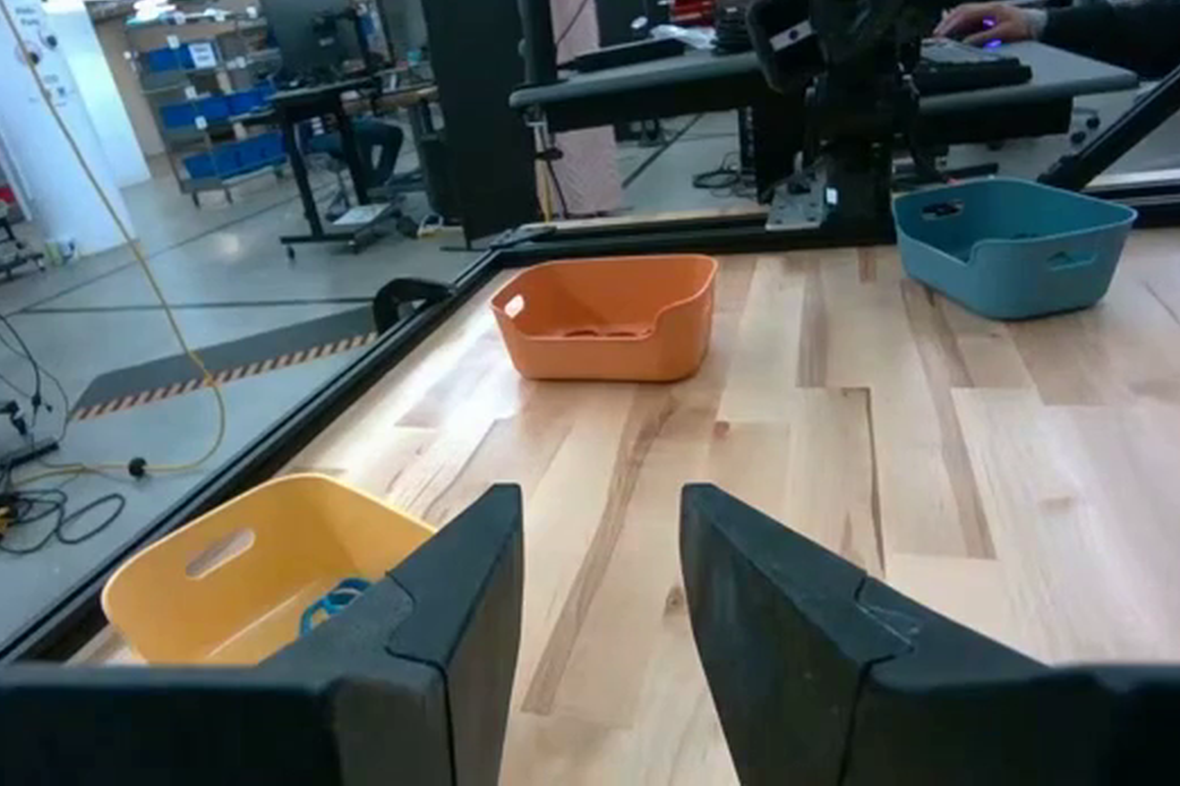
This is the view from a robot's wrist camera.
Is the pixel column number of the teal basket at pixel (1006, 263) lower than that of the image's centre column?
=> no
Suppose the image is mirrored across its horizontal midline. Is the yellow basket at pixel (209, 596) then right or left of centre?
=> left
